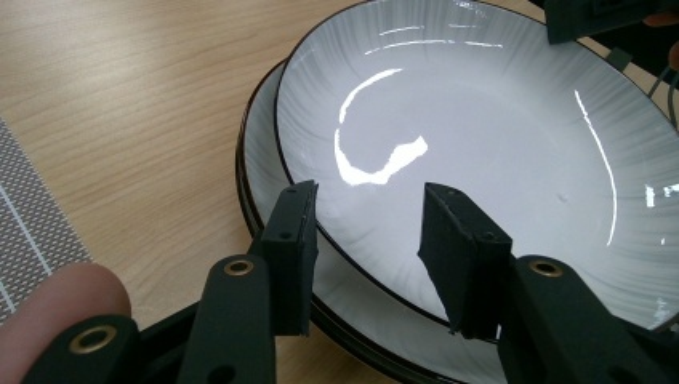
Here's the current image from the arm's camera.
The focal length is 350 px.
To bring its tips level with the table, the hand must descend 4.7 cm.
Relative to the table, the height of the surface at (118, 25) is 0.0 cm.
